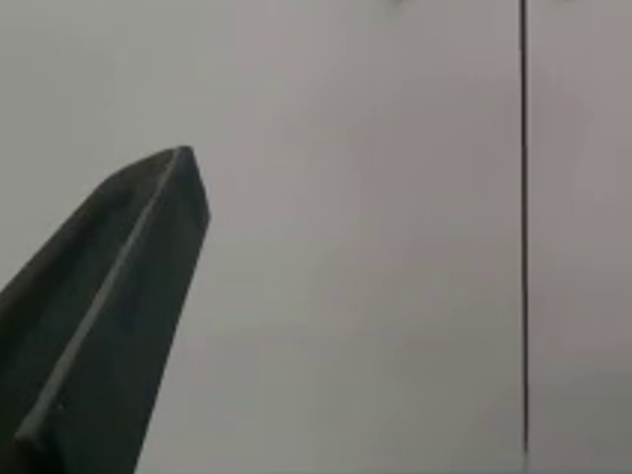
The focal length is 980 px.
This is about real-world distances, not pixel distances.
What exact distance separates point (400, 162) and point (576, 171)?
0.101 meters

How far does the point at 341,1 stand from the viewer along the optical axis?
0.493 metres

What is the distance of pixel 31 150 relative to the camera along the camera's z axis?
0.586 m

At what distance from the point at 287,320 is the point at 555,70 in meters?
0.256

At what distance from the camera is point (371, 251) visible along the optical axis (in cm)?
60.8

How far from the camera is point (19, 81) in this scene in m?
0.554

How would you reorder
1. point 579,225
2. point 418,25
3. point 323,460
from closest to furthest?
point 418,25 < point 579,225 < point 323,460

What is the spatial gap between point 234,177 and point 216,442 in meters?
0.263

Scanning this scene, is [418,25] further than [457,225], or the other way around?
[457,225]

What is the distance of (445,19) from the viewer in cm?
49.0

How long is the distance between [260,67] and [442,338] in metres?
0.233

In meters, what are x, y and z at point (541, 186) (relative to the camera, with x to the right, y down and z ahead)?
(0.131, -0.030, 0.555)

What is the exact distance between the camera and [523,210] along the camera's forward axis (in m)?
0.570

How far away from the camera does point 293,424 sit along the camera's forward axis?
73.7cm

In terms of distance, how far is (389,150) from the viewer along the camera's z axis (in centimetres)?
55.3

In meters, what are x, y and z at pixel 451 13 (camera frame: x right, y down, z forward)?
(0.069, -0.113, 0.487)

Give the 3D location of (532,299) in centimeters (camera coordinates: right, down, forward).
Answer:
(14.0, 4.0, 62.1)

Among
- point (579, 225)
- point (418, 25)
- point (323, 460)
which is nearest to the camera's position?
point (418, 25)

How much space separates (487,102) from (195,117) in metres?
0.160

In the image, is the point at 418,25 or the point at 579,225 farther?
the point at 579,225

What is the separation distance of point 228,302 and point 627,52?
1.002ft

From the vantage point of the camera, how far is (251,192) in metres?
0.587
